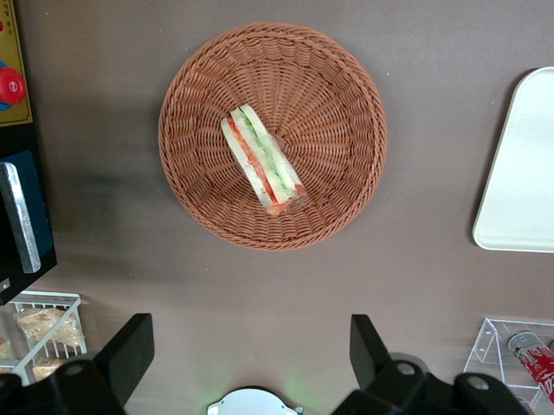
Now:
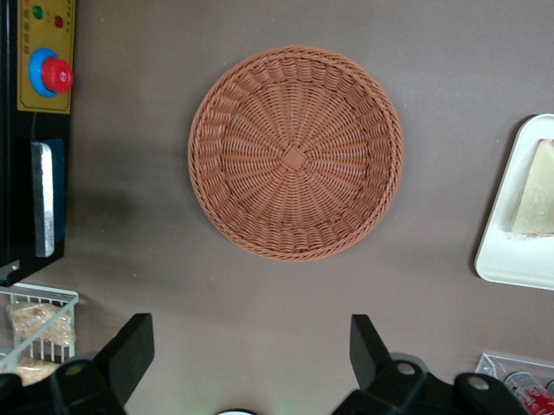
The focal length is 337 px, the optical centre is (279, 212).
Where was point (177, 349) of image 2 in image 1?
[183, 338]
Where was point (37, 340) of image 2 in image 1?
[50, 341]
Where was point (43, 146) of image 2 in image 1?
[7, 165]
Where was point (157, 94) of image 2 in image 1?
[121, 90]
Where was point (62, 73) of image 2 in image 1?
[12, 83]
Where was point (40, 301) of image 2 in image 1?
[44, 306]
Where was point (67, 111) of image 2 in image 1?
[28, 119]
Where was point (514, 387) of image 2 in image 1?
[517, 348]
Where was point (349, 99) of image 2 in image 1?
[324, 75]
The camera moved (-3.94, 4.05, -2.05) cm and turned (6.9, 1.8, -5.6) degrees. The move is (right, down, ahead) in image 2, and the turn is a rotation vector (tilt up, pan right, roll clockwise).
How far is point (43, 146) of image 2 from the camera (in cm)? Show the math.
In image 1: (7, 165)
Lens distortion: small
With the camera's turn undone = (7, 165) rotated by (-6.9, -1.8, 5.6) degrees = (-3, 178)
Shift in x = -3 − 43 = -46 px
Pixels from centre = -3 − 279 = -282 px
Depth = (focal length × move right − pixels from centre × move ahead) ÷ shift = (337 × (-3.94) − (-282) × (-2.05)) ÷ (-46) = (-1327.78 − 578.1) ÷ (-46) = -1905.88 ÷ (-46) = 41.4 cm
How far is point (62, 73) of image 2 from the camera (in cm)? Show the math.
In image 1: (12, 83)
Lens distortion: small
With the camera's turn undone = (12, 83) rotated by (-6.9, -1.8, 5.6) degrees = (18, 100)
Shift in x = 18 − 62 = -44 px
Pixels from centre = 18 − 279 = -261 px
Depth = (focal length × move right − pixels from centre × move ahead) ÷ shift = (337 × (-3.94) − (-261) × (-2.05)) ÷ (-44) = (-1327.78 − 535.05) ÷ (-44) = -1862.83 ÷ (-44) = 42.3 cm
